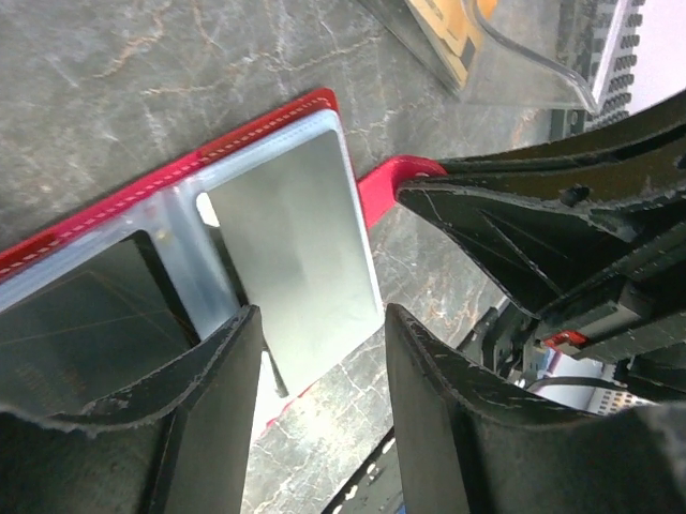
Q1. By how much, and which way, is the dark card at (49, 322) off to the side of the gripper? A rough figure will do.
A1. Left 64 mm

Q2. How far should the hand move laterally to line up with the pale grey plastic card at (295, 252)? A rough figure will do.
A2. Left 9 mm

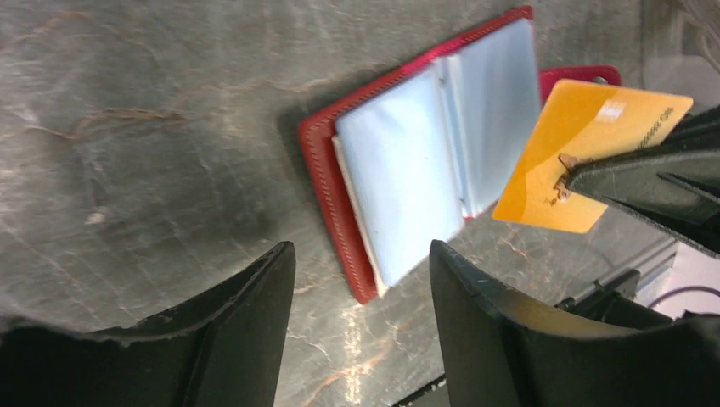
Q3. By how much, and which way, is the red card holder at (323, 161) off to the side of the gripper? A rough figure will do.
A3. Left 15 mm

